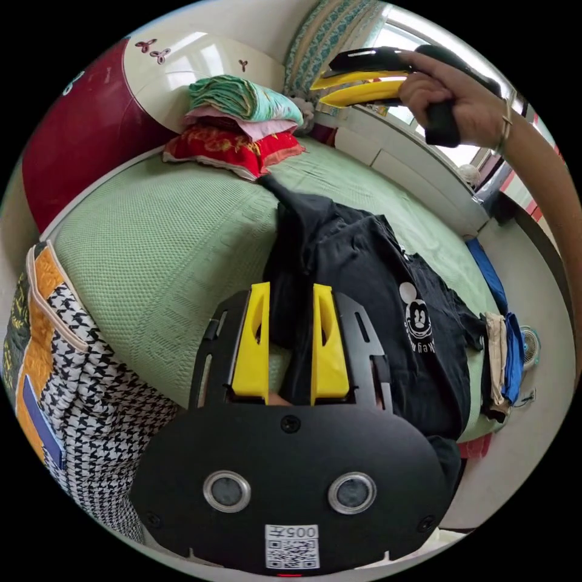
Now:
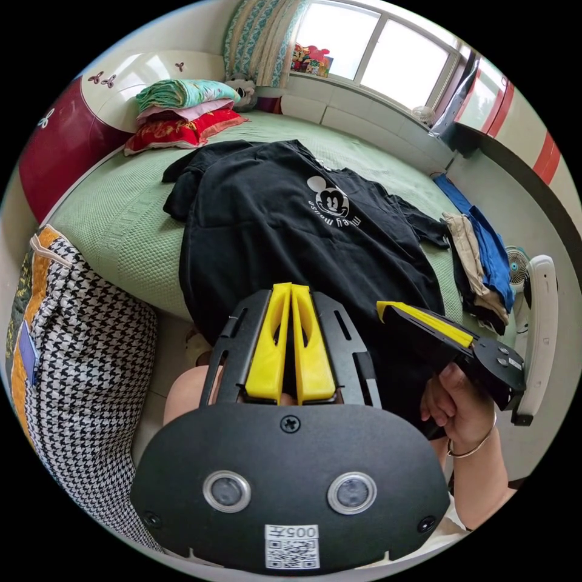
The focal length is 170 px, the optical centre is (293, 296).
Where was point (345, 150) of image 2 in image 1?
[402, 212]
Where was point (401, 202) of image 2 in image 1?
[456, 299]
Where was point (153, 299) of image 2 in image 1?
hidden
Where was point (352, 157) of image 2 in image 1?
[410, 225]
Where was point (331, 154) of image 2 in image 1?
[398, 225]
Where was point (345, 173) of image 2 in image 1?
[417, 261]
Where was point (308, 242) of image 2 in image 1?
[401, 380]
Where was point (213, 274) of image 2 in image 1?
hidden
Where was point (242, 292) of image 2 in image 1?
hidden
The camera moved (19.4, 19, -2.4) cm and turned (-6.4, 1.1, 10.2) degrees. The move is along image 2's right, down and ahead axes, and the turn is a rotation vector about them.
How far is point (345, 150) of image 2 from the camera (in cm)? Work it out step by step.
In image 1: (402, 212)
Lens distortion: too large to triangulate
Depth ≈ 70.2 cm
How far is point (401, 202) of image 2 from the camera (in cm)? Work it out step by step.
In image 1: (456, 299)
Lens distortion: too large to triangulate
Depth ≈ 50.0 cm
